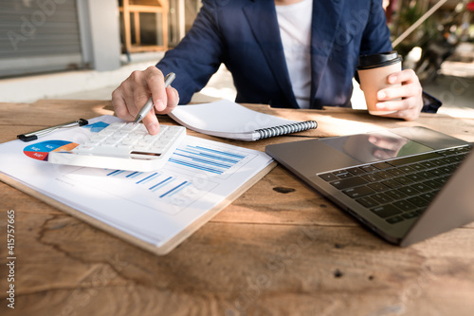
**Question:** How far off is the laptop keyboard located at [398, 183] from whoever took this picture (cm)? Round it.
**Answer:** 46 cm.

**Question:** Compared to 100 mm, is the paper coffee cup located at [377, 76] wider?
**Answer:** No.

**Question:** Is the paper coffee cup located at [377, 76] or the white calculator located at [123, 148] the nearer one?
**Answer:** The white calculator.

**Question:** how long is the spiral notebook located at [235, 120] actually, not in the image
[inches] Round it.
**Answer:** 10 in.

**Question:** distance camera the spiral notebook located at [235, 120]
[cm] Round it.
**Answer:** 69 cm.

